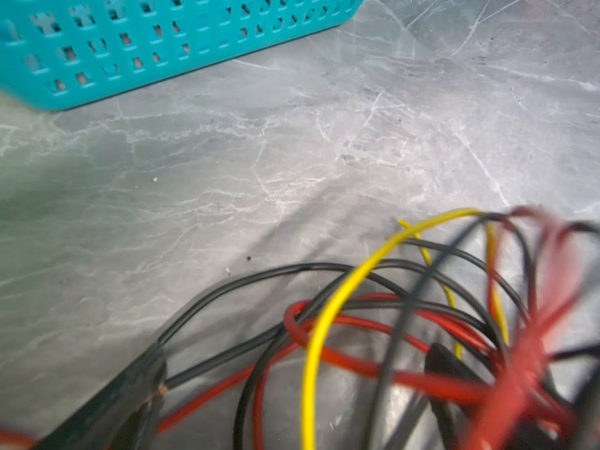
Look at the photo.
Input: displacement to the teal basket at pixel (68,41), fingertip origin, gripper axes
Use cm. No need to be exact. Just the number. Count right and down and forward as positive.
Output: (-8, -10, +5)
